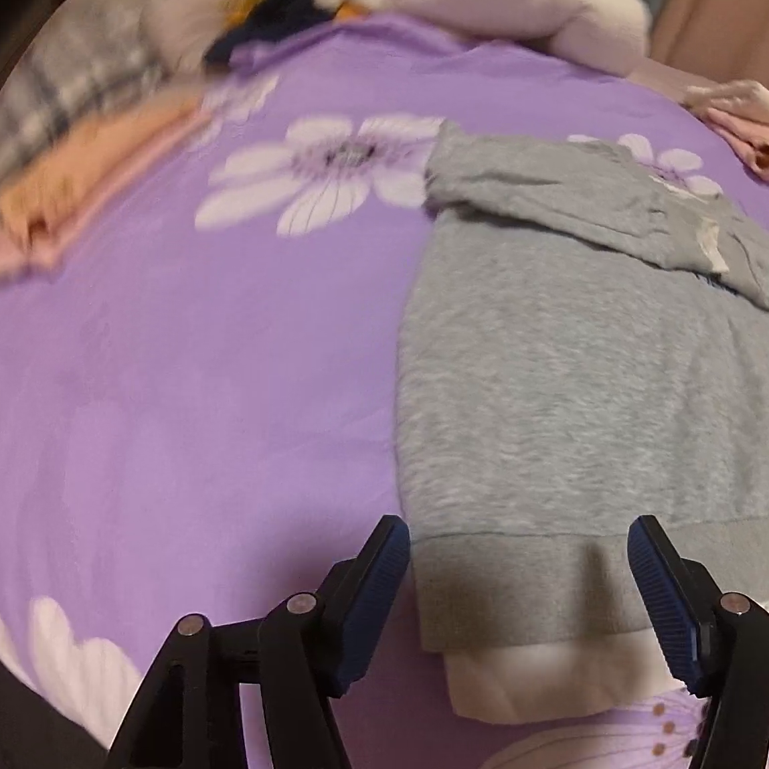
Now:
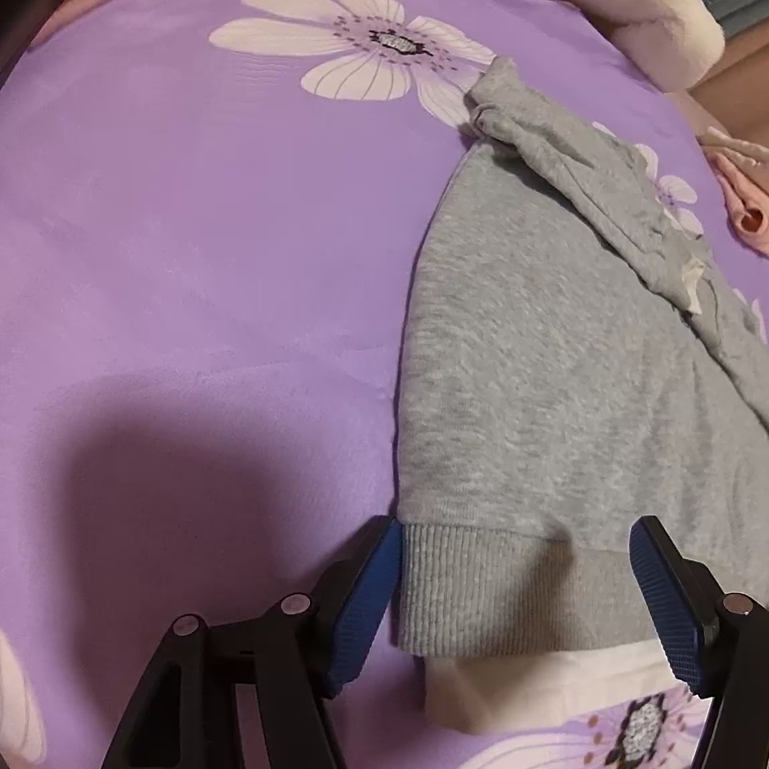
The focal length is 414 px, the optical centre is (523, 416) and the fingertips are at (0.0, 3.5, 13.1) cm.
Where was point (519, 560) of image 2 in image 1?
[513, 558]
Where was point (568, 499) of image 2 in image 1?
[585, 492]
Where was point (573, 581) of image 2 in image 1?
[587, 569]
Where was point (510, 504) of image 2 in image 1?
[491, 510]
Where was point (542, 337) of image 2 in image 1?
[529, 355]
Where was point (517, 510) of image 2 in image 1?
[500, 513]
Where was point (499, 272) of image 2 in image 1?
[470, 315]
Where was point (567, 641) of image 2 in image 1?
[588, 627]
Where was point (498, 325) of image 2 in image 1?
[474, 359]
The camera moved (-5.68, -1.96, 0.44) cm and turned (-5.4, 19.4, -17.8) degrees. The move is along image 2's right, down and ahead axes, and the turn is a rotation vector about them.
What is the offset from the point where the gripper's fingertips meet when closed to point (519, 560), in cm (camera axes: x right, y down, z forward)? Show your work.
Match in image 1: (513, 558)
Lens distortion: small
Corrected for the turn = (513, 558) rotated by (5.4, -19.4, 17.8) degrees = (329, 493)
Shift in x = 329 − 519 = -190 px
Pixels from centre = 329 − 523 = -194 px
Depth = (focal length × move right − pixels from centre × move ahead) / shift = (414 × (-5.68) − (-194) × 0.44) / (-190) = (-2351.52 − (-85.36)) / (-190) = -2266.16 / (-190) = 11.9 cm
Right of the camera ≈ -0.1 cm
Down from the camera ≈ 4.3 cm
Offset = (right, down, depth) − fingertips = (-0.1, 4.3, 11.9) − (0.0, 3.5, 13.1) = (-0.1, 0.8, -1.2) cm
Between the fingers? yes
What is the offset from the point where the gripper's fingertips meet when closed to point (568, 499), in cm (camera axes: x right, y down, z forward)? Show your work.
Match in image 1: (585, 492)
Lens distortion: small
Corrected for the turn = (585, 492) rotated by (5.4, -19.4, 17.8) degrees = (425, 447)
Shift in x = 425 − 568 = -143 px
Pixels from centre = 425 − 523 = -98 px
Depth = (focal length × move right − pixels from centre × move ahead) / shift = (414 × (-5.68) − (-98) × 0.44) / (-143) = (-2351.52 − (-43.12)) / (-143) = -2308.4 / (-143) = 16.1 cm
Right of the camera = (x − centre x) × depth / focal length = (568 − 523) × 16.1 / 414 = 1.8 cm
Down from the camera = (y − centre y) × depth / focal length = (499 − 416) × 16.1 / 414 = 3.2 cm
Offset = (right, down, depth) − fingertips = (1.8, 3.2, 16.1) − (0.0, 3.5, 13.1) = (1.8, -0.3, 3.0) cm
Between the fingers? no
